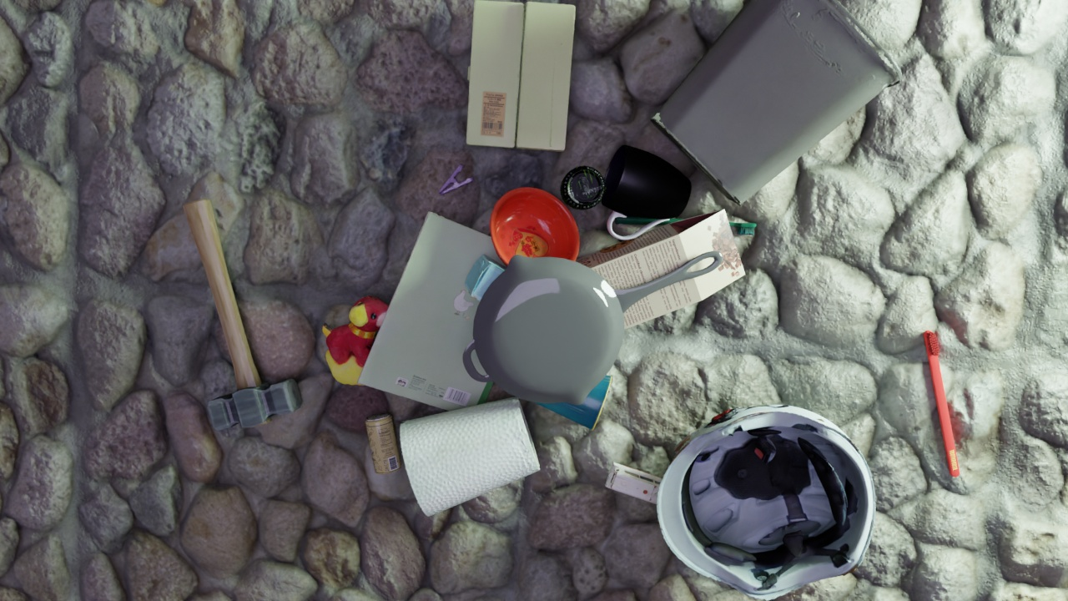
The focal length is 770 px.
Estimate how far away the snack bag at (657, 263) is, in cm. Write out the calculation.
Edge pixels: (586, 265), (724, 210)
Real size ≈ 19.7 cm
Size in the image = √((724 - 586)² + (265 - 210)²) = 149 px
Depth = focal length × real size / size in the image = 770 × 19.7 / 149 = 101.8 cm
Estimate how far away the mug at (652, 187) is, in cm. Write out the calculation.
Edge pixels: (628, 144), (628, 240)
Real size ≈ 12.5 cm
Size in the image = 240 - 144 = 96 px
Depth = focal length × real size / size in the image = 770 × 12.5 / 96 = 100.3 cm
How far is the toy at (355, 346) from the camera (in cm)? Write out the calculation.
Edge pixels: (373, 296), (338, 382)
Real size ≈ 12.9 cm
Size in the image = √((373 - 338)² + (382 - 296)²) = 93 px
Depth = focal length × real size / size in the image = 770 × 12.9 / 93 = 106.8 cm
